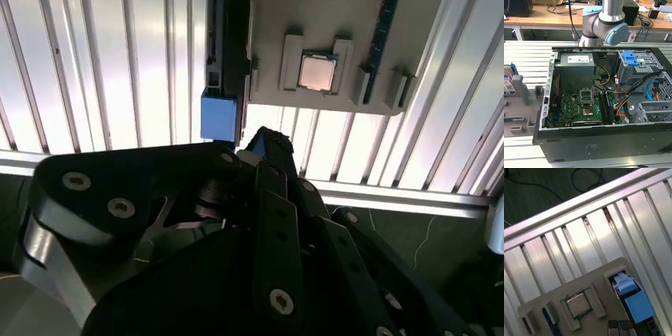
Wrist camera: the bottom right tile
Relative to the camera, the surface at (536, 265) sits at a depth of 36.0 centimeters.
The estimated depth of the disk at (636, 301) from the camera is 18.9 centimeters.
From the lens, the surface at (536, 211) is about 122.3 centimeters away.
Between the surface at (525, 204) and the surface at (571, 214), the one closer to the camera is the surface at (571, 214).
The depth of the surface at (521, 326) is 35.9 centimeters.
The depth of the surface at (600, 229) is 35.5 centimeters.
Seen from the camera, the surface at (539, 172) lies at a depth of 122.8 centimeters.
